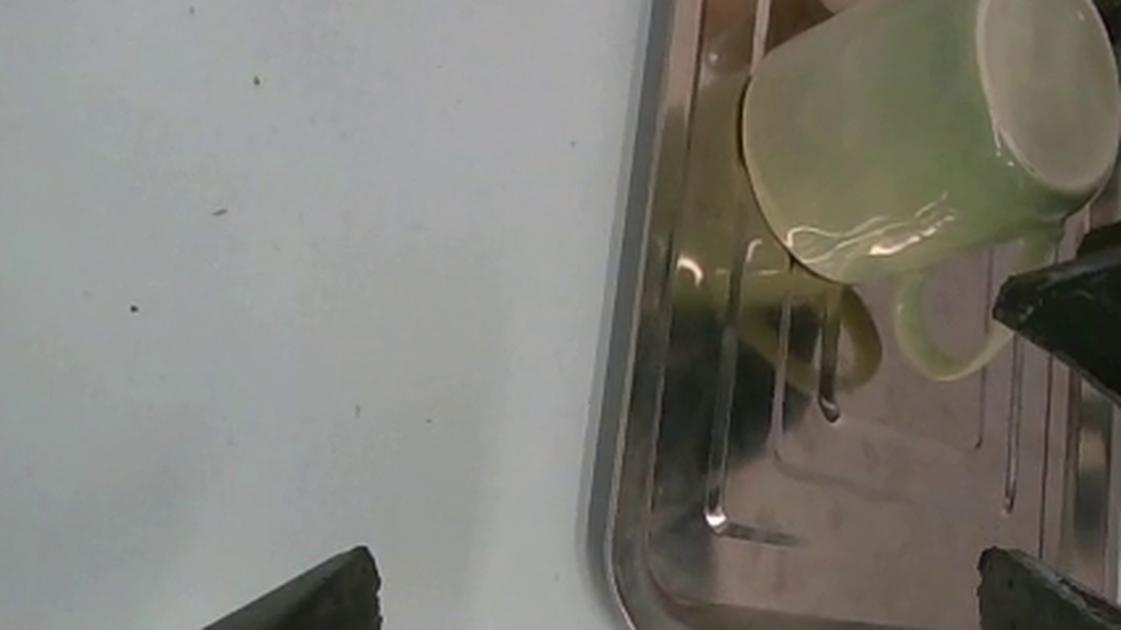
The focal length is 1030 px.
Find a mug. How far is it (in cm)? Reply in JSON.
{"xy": [935, 122], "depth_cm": 28.3}
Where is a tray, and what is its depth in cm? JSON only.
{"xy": [796, 515], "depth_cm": 34.0}
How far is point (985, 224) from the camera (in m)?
0.30
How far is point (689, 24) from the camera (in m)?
0.32
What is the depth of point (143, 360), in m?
0.23
